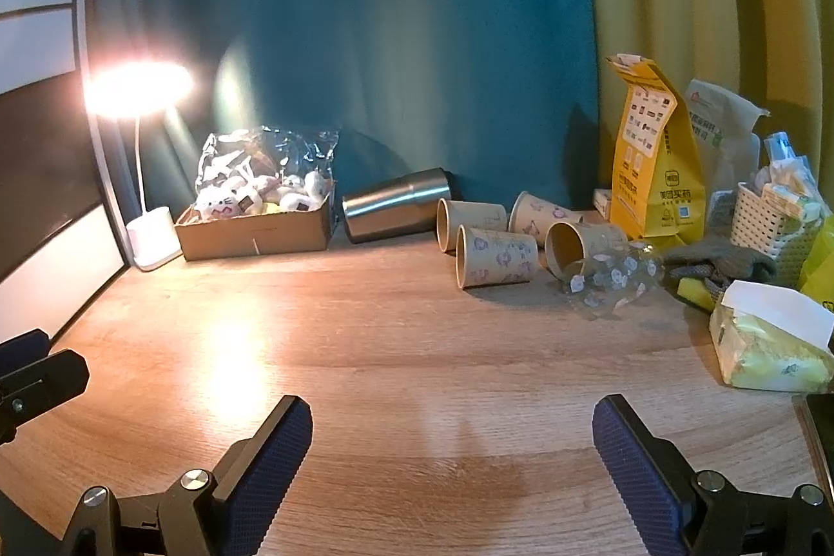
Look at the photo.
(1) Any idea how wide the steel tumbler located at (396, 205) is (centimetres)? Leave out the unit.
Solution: 8.4
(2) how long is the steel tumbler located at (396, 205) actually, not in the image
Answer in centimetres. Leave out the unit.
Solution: 16.4
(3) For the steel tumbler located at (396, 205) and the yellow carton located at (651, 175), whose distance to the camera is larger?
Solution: steel tumbler
